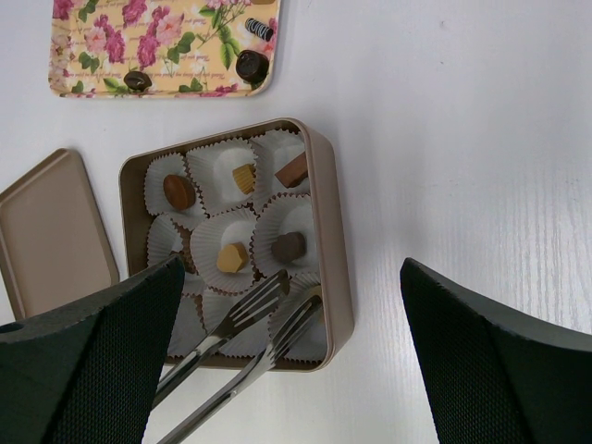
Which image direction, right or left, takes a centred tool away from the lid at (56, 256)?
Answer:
right
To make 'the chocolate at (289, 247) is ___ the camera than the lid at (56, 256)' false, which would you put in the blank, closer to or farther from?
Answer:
farther from
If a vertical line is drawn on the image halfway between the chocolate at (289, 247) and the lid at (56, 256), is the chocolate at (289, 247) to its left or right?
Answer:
right
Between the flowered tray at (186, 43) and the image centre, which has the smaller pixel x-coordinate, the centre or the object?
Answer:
the object
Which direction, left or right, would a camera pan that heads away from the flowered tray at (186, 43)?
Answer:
right
